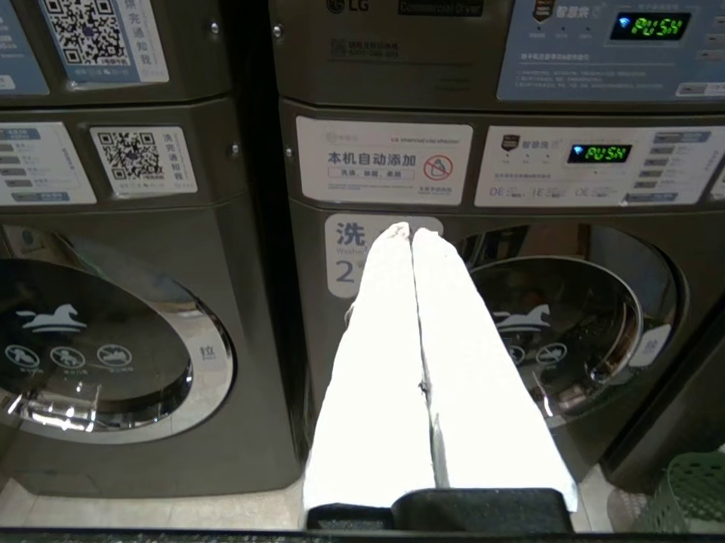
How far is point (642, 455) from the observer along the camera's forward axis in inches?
44.39

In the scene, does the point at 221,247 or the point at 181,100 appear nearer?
the point at 181,100

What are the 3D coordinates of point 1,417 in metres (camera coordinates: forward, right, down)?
(0.929, -0.678, 0.275)

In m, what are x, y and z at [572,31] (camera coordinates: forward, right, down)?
(0.471, 0.200, -0.229)

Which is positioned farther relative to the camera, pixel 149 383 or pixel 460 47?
pixel 149 383

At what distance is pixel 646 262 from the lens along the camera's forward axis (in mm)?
703

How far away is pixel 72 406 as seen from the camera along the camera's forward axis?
930 millimetres

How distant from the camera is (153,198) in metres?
0.615

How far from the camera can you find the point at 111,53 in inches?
19.33

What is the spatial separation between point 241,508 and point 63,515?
1.431 ft

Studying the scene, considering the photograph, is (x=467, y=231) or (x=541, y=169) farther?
(x=467, y=231)

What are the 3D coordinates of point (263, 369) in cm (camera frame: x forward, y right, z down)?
(90.1, -17.8, 17.8)

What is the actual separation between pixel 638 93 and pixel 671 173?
129 mm

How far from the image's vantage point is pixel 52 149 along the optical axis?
1.814 feet

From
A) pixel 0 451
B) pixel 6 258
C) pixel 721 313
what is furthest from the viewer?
pixel 0 451

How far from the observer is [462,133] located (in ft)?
1.798

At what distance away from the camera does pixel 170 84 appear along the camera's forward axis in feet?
1.704

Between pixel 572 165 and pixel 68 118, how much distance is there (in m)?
0.561

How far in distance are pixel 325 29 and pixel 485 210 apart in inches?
11.17

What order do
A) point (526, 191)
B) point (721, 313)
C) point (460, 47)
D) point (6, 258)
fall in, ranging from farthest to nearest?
point (721, 313)
point (6, 258)
point (526, 191)
point (460, 47)

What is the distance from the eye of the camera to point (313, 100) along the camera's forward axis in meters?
0.529

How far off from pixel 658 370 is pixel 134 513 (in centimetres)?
120.7

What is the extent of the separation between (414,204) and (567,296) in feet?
1.021
